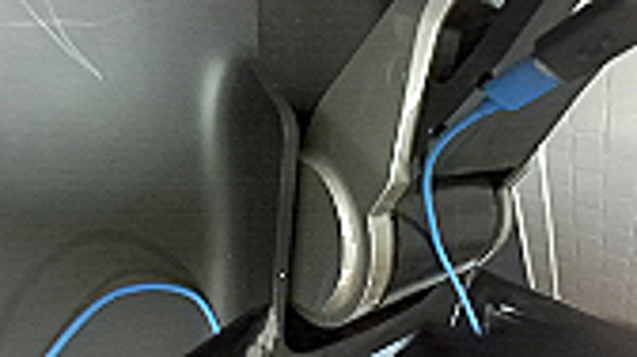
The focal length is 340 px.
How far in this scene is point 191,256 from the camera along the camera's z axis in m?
0.22

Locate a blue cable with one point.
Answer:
(434,233)

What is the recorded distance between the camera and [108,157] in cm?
18.4

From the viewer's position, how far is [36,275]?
0.17 m

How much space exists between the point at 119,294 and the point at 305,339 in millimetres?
144

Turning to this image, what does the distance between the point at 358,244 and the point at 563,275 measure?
1.77 meters

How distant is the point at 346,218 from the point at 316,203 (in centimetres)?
2.5

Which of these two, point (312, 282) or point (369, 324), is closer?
point (312, 282)

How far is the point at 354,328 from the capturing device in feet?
0.95

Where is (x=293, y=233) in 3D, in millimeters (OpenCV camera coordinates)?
(-14, 30, 225)

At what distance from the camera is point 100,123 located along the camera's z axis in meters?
0.18

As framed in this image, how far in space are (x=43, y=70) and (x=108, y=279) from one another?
113 millimetres

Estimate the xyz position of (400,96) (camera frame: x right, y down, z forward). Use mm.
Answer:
(43, -45, 169)

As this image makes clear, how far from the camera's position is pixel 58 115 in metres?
0.17

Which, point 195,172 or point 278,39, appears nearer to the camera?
point 195,172

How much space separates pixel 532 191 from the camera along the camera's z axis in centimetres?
132.8

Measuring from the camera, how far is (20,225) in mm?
165
